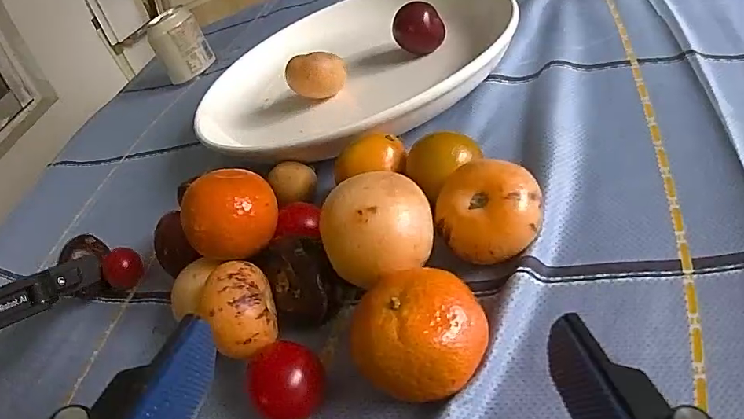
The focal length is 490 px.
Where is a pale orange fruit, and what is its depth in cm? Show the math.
Position in the image: (315, 75)
Edge pixels: (287, 83), (347, 71)
Span in pixels = √((347 − 287)² + (83 − 71)²) = 61 px
Real span ≈ 4.5 cm
Distance from the camera = focal length × real span ÷ span in pixels = 490 × 4.5 ÷ 61 = 36.1 cm
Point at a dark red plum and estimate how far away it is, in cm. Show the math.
Position in the image: (419, 28)
Edge pixels: (396, 41), (439, 16)
Span in pixels = √((439 − 396)² + (41 − 16)²) = 50 px
Real span ≈ 3.7 cm
Distance from the camera = focal length × real span ÷ span in pixels = 490 × 3.7 ÷ 50 = 36.3 cm
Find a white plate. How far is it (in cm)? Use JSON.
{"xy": [467, 7], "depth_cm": 37.0}
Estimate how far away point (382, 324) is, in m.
0.150
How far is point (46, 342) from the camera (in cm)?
26.4
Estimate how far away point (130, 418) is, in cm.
7.3
